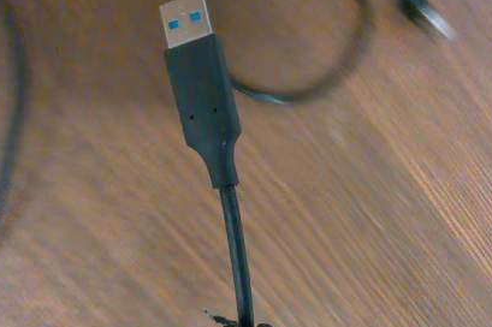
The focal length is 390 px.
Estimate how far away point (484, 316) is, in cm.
19.5
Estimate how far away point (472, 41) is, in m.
0.203
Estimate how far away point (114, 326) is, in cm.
15.9
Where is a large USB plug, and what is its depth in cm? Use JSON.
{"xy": [200, 79], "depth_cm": 9.0}
